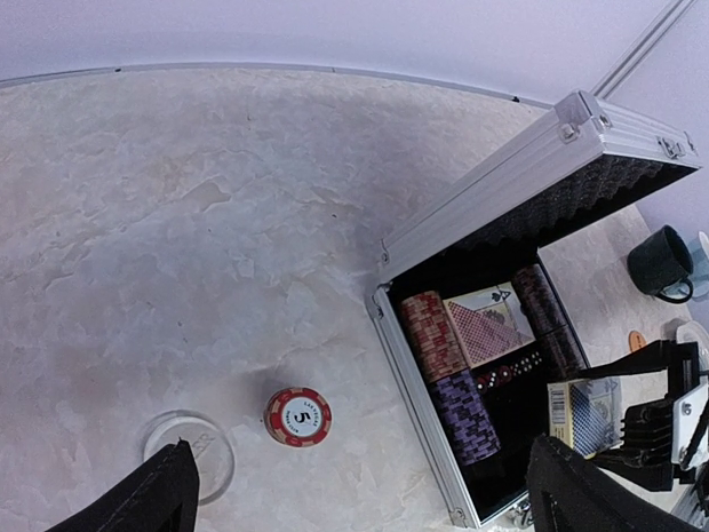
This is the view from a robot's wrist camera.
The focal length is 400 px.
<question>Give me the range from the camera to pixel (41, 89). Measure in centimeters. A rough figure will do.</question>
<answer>About 32 centimeters.</answer>
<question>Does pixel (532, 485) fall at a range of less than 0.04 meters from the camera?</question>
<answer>no</answer>
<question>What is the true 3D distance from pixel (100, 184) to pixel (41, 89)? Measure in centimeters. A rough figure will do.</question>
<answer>About 17 centimeters.</answer>
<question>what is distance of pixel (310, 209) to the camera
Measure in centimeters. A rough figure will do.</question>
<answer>Looks like 37 centimeters.</answer>
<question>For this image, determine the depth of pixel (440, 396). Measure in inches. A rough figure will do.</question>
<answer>The camera is 11 inches from pixel (440, 396).</answer>
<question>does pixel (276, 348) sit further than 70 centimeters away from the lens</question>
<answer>no</answer>
